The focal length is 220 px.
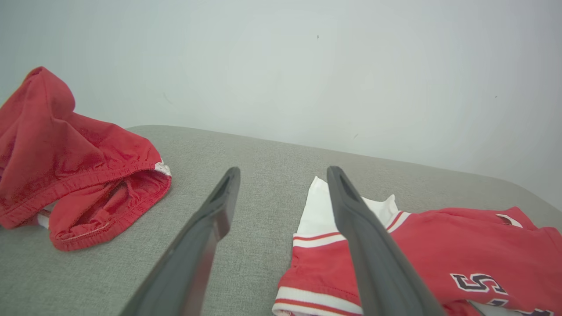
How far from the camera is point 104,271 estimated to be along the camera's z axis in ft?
0.652

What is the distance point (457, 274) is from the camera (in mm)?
199

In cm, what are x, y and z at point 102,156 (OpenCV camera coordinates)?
(-22.1, -1.5, 25.6)

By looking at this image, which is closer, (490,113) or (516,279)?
(516,279)

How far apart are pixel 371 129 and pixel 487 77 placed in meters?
0.356

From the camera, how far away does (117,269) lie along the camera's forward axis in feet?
0.662

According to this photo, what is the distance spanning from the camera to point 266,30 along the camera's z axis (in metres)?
0.563

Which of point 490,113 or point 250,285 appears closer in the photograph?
point 250,285

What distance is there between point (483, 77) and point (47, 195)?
968mm

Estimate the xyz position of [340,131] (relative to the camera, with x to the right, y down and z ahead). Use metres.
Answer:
(0.185, -0.118, 0.686)

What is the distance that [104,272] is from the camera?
198 millimetres

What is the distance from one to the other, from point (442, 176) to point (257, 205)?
1.487 ft

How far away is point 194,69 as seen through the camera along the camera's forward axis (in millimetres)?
609

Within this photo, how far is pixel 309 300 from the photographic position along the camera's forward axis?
18.0 cm

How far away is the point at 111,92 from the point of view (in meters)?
0.644

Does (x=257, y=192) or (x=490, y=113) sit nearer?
(x=257, y=192)

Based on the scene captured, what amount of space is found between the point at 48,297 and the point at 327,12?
0.713 metres

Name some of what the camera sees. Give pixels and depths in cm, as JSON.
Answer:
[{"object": "garment", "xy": [461, 249], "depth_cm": 23.2}]
